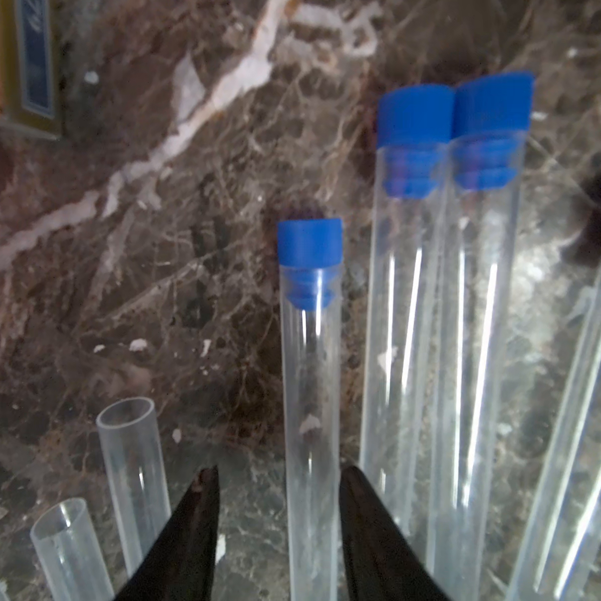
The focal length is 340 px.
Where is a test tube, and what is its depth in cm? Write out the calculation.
Pixel: (311, 374)
Edge pixels: (283, 409), (339, 409)
Span in the image = 339 − 283 = 56 px
True span ≈ 1.6 cm
Depth = focal length × true span / span in the image = 340 × 1.6 / 56 = 9.7 cm
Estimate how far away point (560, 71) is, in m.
0.078
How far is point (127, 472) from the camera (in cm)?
10.6
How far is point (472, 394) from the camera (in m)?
0.095
